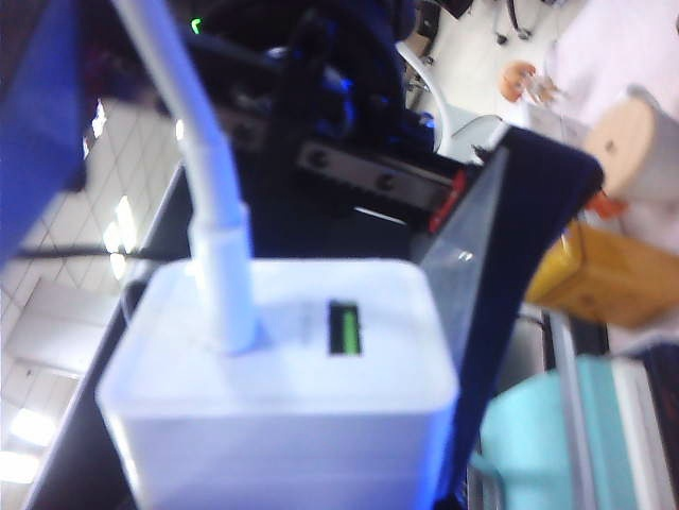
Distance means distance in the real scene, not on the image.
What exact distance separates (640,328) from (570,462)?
0.172 m

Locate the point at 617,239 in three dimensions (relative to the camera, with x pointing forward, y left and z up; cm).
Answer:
(45.3, -25.2, 1.6)

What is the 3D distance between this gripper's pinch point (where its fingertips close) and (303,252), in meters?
0.366

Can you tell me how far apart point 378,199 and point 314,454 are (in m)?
0.095

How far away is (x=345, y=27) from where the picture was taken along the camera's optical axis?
0.143m

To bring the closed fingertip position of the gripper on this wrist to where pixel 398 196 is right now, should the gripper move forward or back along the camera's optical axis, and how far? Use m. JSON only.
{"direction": "forward", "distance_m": 0.049}

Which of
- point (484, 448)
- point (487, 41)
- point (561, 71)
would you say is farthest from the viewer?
point (487, 41)

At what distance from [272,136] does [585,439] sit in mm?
387

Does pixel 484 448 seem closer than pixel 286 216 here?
No

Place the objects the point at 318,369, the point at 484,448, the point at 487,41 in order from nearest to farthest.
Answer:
the point at 318,369 < the point at 484,448 < the point at 487,41

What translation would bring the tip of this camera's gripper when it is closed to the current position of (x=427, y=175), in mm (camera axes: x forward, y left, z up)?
(44, -32, 61)

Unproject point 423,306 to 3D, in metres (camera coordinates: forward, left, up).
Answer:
(0.073, -0.011, -0.008)

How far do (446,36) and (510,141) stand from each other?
4061mm

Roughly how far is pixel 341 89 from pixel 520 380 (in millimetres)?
600

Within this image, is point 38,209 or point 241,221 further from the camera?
point 38,209

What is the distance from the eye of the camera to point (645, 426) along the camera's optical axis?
0.388 meters

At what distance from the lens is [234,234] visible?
0.211ft

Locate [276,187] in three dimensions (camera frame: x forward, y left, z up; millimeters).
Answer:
(143, 22, 20)

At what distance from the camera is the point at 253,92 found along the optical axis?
135mm

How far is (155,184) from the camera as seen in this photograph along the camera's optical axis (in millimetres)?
3630

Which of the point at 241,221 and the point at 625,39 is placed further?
the point at 625,39

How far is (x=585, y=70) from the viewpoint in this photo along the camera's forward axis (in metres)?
0.715

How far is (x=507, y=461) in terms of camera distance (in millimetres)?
496

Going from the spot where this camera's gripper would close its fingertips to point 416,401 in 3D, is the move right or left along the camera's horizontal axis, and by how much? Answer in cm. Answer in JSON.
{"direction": "right", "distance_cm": 1.8}

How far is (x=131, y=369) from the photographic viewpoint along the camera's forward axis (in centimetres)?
6.3

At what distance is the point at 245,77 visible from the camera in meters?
0.135
